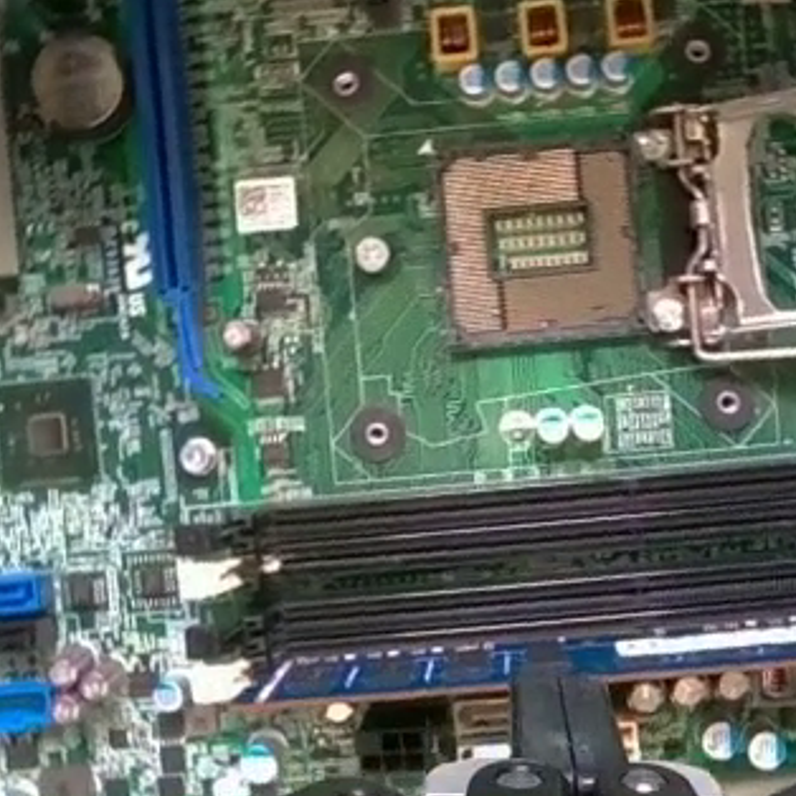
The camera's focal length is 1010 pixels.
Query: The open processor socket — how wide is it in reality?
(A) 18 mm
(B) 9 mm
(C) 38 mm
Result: C
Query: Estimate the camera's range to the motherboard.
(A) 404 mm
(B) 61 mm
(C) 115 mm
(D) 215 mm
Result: D
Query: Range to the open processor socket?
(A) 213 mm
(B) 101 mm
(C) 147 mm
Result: A
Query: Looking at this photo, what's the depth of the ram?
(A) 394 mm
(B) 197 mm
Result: B
